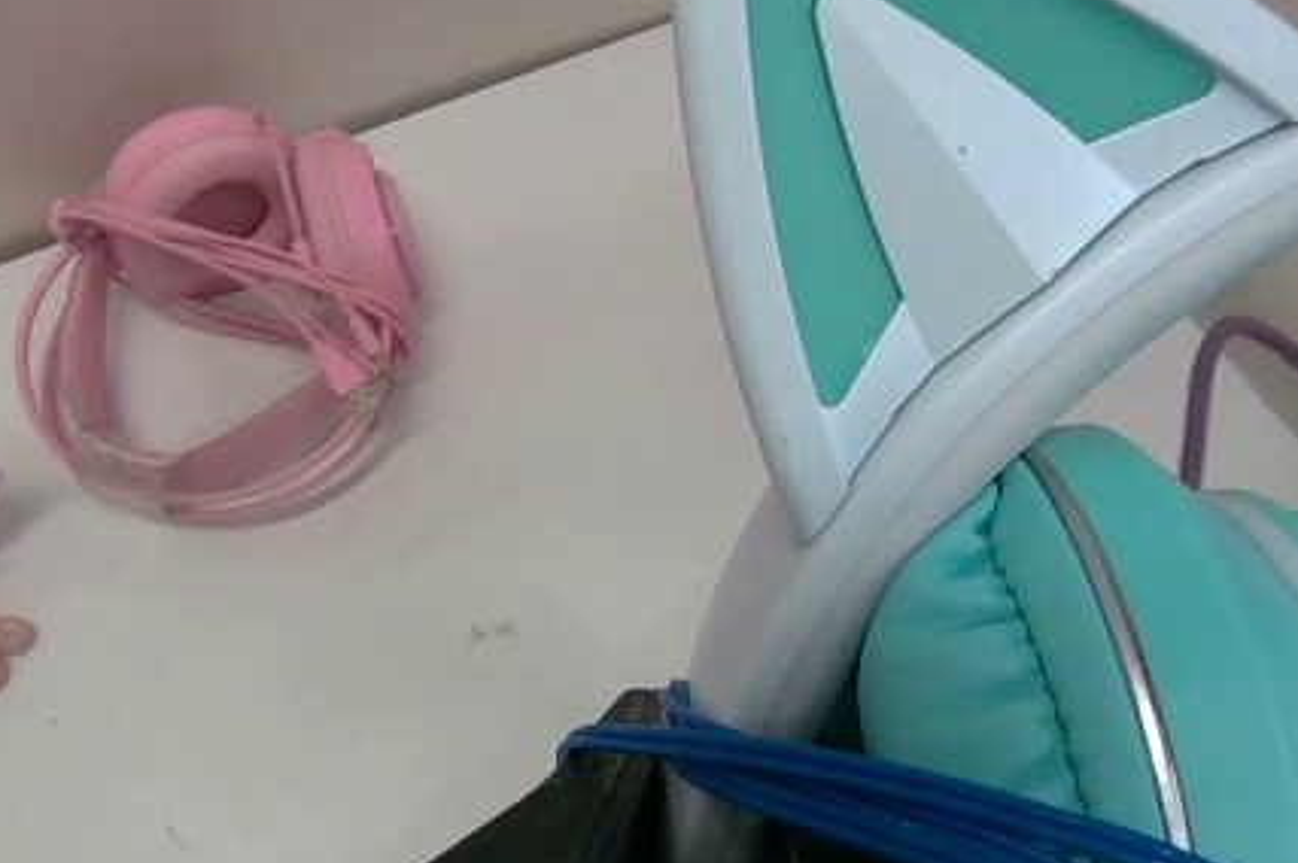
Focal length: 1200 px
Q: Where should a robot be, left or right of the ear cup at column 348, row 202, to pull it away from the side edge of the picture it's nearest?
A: Right
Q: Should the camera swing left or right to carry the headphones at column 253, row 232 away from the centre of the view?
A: Right
